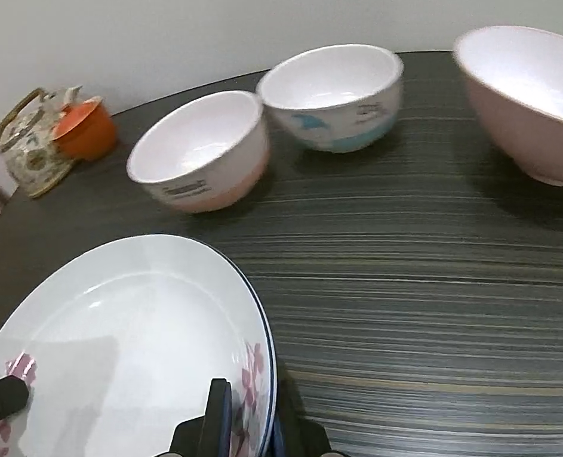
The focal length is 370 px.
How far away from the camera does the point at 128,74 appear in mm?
483

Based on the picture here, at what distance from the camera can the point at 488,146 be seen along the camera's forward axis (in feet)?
0.840

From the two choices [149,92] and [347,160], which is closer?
[347,160]

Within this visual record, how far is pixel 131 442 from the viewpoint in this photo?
0.409 ft

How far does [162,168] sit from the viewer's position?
0.295m

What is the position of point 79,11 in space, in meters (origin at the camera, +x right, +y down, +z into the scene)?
(-0.266, -0.327, 0.400)

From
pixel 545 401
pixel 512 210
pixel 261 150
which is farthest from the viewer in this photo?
pixel 261 150

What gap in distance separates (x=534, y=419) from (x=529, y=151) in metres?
0.142

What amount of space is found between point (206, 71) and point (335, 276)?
14.55 inches

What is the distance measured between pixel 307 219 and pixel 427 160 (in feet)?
0.343

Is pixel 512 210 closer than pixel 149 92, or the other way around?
pixel 512 210

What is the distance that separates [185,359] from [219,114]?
0.220m

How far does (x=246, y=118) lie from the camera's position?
0.930ft

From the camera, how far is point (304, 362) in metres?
0.192

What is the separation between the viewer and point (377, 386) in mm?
171

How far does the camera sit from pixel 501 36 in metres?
0.214

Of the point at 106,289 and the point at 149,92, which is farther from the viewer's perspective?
the point at 149,92

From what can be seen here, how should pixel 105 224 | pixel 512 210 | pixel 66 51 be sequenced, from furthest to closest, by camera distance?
pixel 66 51, pixel 105 224, pixel 512 210

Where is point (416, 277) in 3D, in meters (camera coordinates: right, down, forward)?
(0.080, 0.026, 0.205)

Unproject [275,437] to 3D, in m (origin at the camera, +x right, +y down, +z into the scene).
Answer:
(-0.001, 0.053, 0.083)

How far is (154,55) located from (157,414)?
472 millimetres

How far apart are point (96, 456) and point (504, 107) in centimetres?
26.8

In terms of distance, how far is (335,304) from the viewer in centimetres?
21.0
